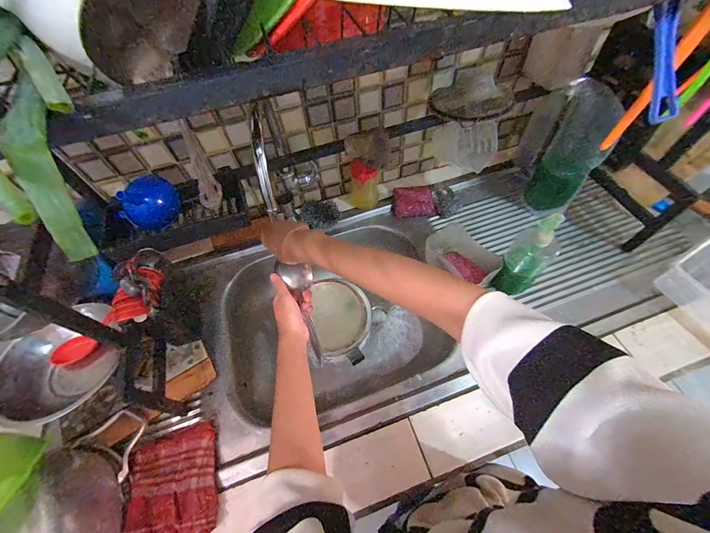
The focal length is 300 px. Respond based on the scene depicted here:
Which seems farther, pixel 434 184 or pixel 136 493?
pixel 434 184

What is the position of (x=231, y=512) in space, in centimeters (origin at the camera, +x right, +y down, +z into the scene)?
(-18.2, 36.1, 44.4)

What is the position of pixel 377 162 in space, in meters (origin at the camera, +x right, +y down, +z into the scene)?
(0.043, -0.201, 0.585)

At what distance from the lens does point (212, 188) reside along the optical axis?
0.282 metres

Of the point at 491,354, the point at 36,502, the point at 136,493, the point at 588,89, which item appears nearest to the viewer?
the point at 491,354

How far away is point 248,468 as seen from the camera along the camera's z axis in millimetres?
483

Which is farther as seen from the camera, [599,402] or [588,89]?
[588,89]

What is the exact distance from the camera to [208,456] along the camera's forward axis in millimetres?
483

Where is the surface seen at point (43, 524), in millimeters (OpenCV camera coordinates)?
(-362, 300, 351)

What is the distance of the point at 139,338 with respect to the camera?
466mm

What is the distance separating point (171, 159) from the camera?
1.840 ft

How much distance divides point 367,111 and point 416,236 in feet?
0.940

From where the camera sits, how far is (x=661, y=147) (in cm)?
54.2

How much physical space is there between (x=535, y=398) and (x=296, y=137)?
57.1 centimetres

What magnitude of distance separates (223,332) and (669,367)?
819mm

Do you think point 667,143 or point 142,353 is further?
point 667,143

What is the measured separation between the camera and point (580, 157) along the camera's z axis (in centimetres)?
59.2

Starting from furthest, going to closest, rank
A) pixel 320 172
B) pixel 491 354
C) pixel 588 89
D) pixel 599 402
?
1. pixel 320 172
2. pixel 588 89
3. pixel 491 354
4. pixel 599 402

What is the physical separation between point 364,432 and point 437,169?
0.620m

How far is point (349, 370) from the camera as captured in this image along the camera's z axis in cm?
66.7

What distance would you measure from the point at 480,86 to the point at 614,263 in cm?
46.3

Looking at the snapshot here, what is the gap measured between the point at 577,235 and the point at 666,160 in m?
0.193

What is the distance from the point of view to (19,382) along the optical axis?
1.439 feet
